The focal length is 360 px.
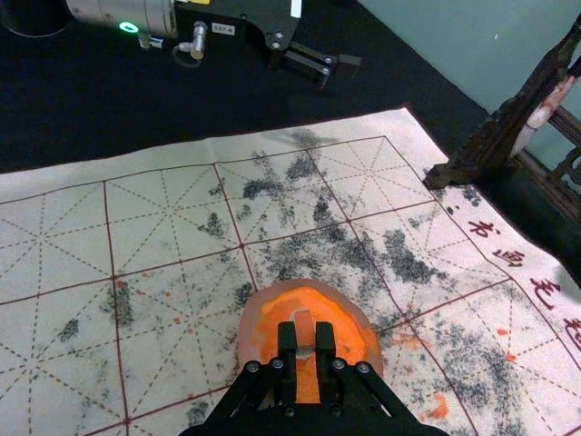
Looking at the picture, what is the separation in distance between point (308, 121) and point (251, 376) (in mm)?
326

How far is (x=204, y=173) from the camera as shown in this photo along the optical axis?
336 mm

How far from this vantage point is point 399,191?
0.350 m

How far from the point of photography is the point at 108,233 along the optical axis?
0.284 meters

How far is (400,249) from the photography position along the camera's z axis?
0.306 meters

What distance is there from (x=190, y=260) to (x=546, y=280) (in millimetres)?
286

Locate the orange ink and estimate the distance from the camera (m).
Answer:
(340, 316), 0.244 m

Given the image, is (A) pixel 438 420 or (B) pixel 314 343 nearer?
(B) pixel 314 343

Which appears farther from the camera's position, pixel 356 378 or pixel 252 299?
pixel 252 299

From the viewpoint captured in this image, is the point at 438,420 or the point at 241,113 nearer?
the point at 438,420

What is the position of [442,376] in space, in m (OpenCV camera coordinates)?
(0.103, 0.105, 0.235)

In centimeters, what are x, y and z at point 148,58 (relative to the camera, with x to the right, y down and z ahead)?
(-17.5, -20.0, 44.5)

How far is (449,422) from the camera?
219 millimetres

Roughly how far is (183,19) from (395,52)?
0.370 m

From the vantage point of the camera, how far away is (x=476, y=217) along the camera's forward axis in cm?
33.6

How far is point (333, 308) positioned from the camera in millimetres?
248

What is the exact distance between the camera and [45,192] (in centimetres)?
30.3

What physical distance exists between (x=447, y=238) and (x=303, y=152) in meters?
0.162
